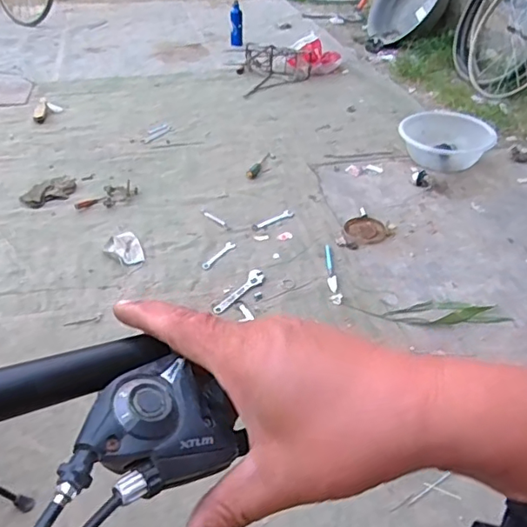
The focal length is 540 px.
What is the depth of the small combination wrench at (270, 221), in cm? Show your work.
Opposite edges: (252, 228), (293, 212)
True span across the line of sight ≈ 13.8 cm
Span in the image = sqrt((293 - 252)^2 + (228 - 212)^2) = 44 px
Depth = focal length * true span / span in the image = 540 * 13.8 / 44 = 169.4 cm
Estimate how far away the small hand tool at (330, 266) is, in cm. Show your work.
Opposite edges: (327, 244), (334, 294)
True span across the line of sight ≈ 14.0 cm
Span in the image = sqrt((334 - 327)^2 + (294 - 244)^2) = 50 px
Depth = focal length * true span / span in the image = 540 * 14.0 / 50 = 151.2 cm
